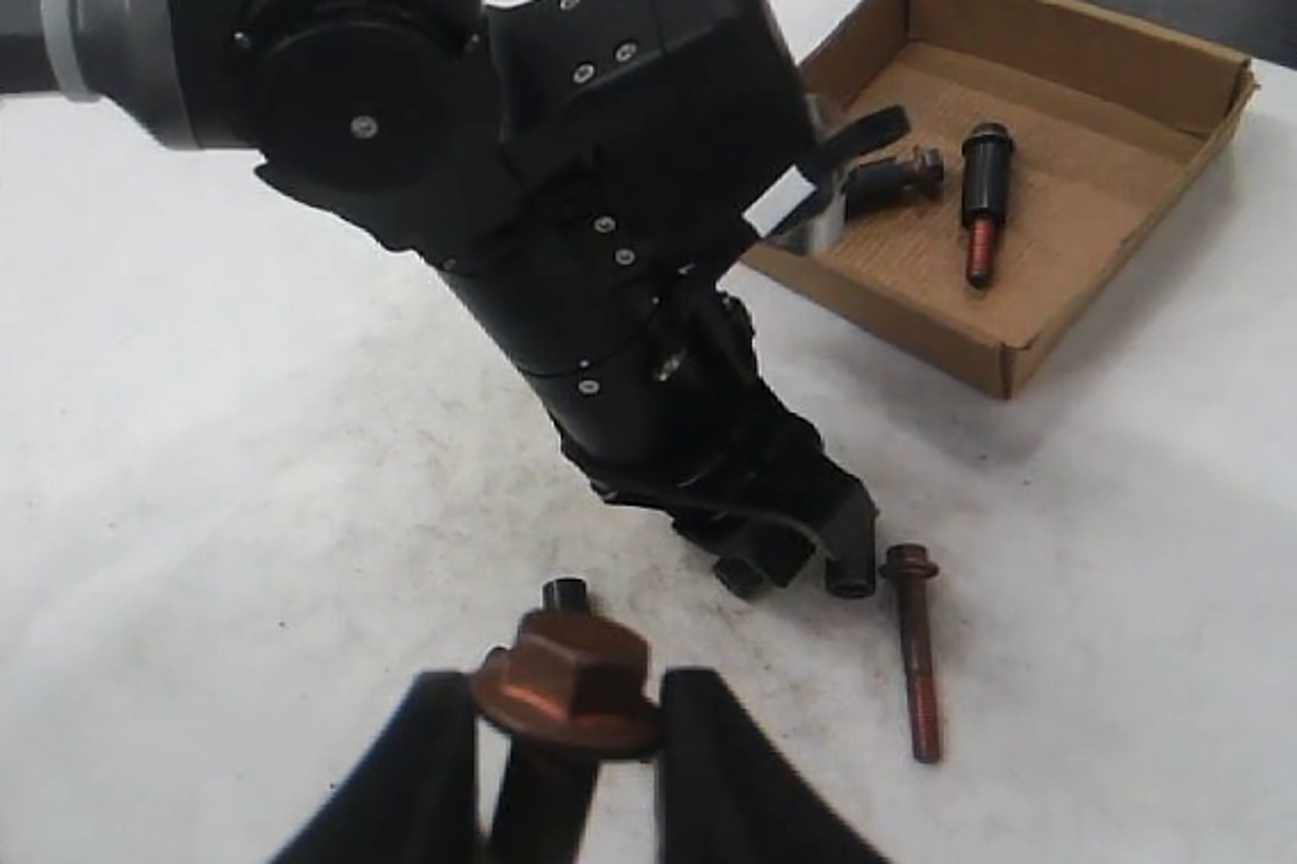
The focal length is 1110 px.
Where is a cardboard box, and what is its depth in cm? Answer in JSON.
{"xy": [1118, 60], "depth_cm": 46.2}
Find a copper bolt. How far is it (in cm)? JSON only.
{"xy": [564, 678], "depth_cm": 11.0}
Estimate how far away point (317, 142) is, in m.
0.24
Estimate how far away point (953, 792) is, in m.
0.37
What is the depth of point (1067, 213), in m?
0.46
